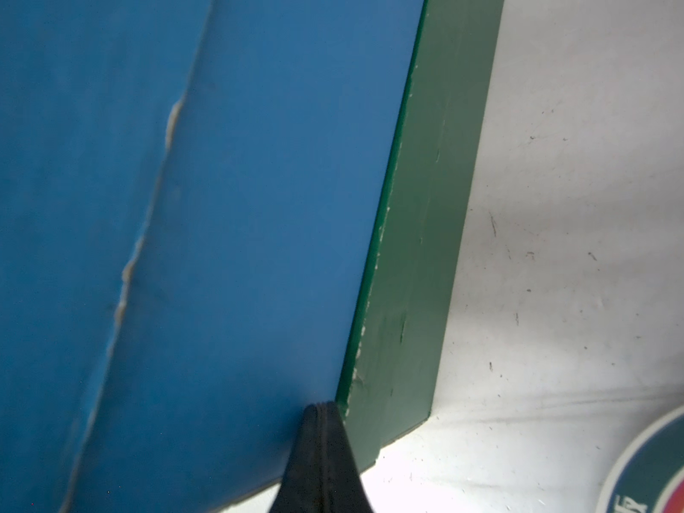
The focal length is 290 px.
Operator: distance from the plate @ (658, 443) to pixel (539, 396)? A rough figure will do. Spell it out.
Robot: Five centimetres
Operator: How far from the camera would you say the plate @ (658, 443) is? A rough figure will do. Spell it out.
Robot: Thirteen centimetres
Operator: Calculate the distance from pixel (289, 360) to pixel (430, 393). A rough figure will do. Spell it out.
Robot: Fourteen centimetres
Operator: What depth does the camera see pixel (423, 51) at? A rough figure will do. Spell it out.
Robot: Thirteen centimetres
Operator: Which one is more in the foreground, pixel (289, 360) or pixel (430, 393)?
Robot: Pixel (289, 360)
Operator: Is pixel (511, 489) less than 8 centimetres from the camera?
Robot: No
